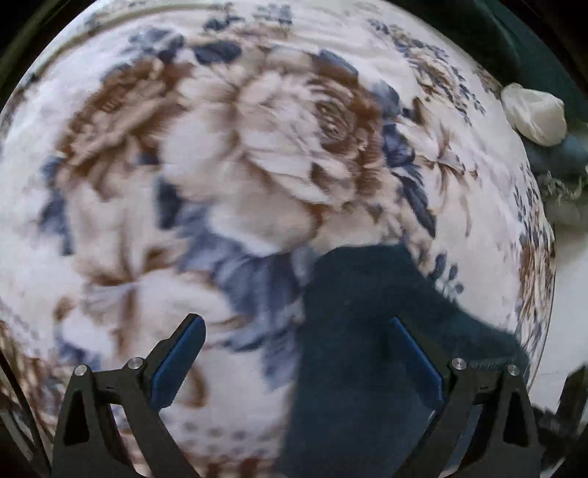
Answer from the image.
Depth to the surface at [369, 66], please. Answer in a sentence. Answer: It's about 16.9 centimetres away.
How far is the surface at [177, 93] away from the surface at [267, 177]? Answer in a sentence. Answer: I get 10.4 centimetres.
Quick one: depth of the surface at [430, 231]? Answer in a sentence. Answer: It's 16.5 centimetres away.
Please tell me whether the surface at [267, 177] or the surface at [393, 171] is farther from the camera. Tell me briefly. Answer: The surface at [393, 171].
